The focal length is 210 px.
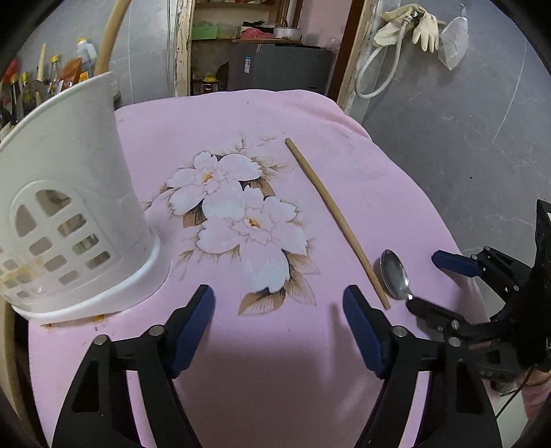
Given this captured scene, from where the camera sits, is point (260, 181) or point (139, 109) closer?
point (260, 181)

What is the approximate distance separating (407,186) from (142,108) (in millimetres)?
473

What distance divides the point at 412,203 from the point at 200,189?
9.73 inches

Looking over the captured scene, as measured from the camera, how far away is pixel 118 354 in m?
0.054

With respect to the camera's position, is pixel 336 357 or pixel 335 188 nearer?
pixel 336 357

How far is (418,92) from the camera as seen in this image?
554mm

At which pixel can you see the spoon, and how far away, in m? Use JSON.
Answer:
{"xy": [394, 273], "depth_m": 0.149}

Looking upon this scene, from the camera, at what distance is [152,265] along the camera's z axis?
115mm

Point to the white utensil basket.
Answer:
(69, 206)

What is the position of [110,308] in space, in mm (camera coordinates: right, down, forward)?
(-109, 50, 100)

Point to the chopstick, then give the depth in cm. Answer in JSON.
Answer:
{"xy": [336, 215], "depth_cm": 19.1}

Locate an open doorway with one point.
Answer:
(268,44)

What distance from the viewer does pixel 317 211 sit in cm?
19.4

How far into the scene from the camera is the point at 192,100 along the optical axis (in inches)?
12.71

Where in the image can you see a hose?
(399, 43)

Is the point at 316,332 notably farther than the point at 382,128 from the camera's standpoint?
No

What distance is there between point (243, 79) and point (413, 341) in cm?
134.8

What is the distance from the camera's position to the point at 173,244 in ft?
0.482

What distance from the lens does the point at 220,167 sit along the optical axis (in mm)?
210

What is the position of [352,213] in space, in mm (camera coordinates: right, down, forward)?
(75, -19, 198)

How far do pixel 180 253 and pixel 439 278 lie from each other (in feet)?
0.776

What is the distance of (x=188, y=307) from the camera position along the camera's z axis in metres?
0.089
